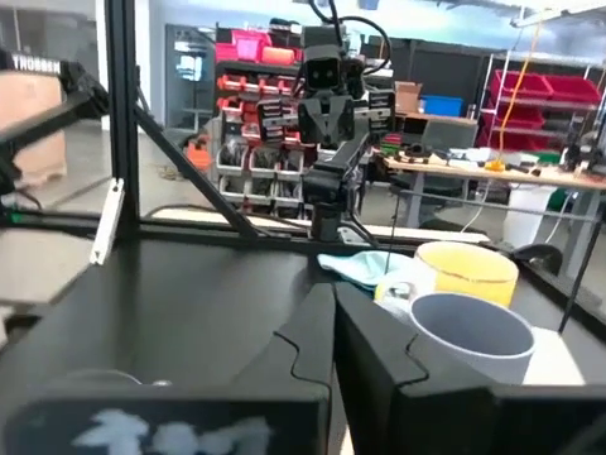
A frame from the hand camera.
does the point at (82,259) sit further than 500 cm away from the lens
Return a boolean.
false

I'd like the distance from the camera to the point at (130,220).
approx. 71.1 cm

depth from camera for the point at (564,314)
approx. 55.1 cm

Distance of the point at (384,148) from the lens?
approx. 247.1 cm

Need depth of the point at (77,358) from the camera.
approx. 40.7 cm

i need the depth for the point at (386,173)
approx. 243.7 cm

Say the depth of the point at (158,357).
approx. 42.3 cm

